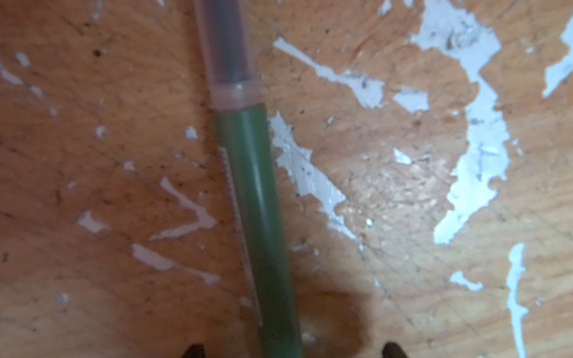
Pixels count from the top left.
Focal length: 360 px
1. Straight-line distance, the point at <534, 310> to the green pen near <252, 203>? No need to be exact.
93 mm
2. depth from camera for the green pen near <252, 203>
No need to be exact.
84 mm
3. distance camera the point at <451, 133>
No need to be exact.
94 mm
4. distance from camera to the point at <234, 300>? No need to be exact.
100 mm
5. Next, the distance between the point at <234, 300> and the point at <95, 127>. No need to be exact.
54 mm
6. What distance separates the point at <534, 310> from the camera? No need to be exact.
112 mm
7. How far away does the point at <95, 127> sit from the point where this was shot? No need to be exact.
84 mm
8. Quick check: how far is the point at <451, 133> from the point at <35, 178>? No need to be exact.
102 mm
